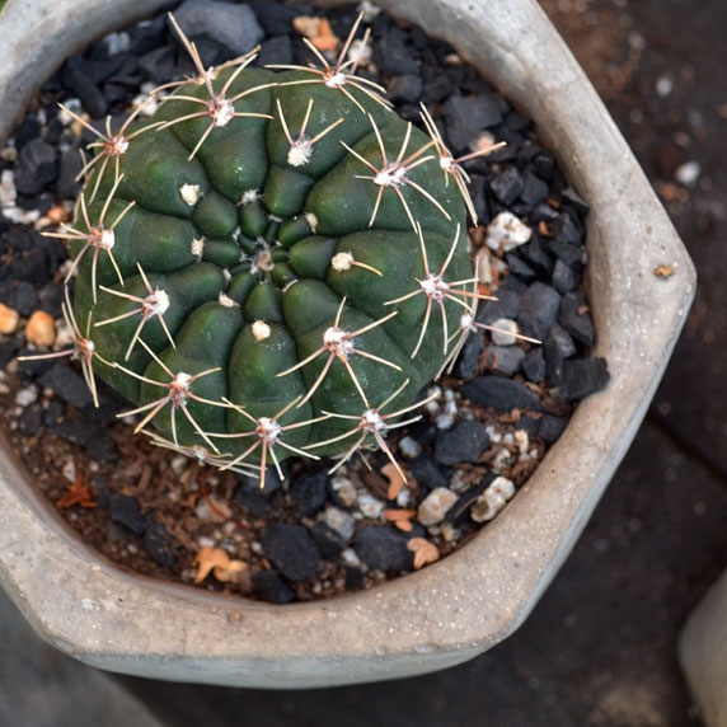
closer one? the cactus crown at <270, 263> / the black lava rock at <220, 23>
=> cactus crown
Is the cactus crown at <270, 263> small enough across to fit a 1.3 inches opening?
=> no
